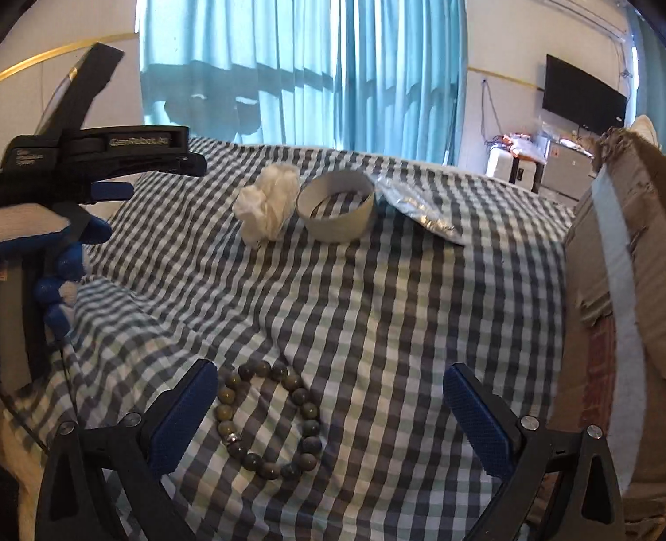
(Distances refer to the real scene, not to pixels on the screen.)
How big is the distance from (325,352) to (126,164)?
0.176 meters

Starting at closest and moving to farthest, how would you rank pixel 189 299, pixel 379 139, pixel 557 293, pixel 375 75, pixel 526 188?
pixel 557 293 → pixel 189 299 → pixel 526 188 → pixel 375 75 → pixel 379 139

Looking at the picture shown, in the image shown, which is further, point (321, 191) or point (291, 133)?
point (291, 133)

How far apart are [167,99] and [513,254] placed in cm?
105.5

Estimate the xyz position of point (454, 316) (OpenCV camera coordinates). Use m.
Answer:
(0.095, 0.035, 0.196)

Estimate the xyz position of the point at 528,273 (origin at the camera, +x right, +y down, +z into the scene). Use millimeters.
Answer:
(173, 0, 197)

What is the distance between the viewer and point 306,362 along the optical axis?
18.2 cm

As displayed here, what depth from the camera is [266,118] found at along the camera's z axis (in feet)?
3.707

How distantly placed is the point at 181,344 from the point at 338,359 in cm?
13.0

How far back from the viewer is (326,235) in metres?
0.245

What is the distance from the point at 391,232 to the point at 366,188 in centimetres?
6.1

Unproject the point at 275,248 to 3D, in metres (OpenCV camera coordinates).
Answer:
(-0.058, -0.023, 0.273)

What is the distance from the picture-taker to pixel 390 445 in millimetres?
147

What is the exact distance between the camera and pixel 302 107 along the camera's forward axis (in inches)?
58.54

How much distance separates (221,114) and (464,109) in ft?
5.121

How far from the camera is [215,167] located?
375mm

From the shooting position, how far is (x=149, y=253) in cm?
28.7

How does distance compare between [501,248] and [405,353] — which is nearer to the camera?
[405,353]

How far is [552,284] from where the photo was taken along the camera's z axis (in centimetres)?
18.8

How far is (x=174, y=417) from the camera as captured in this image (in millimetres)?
67

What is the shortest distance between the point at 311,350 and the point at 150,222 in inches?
11.28

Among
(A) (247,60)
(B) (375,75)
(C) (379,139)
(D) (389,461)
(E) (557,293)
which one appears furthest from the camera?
(C) (379,139)

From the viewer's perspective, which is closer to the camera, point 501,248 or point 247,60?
point 501,248
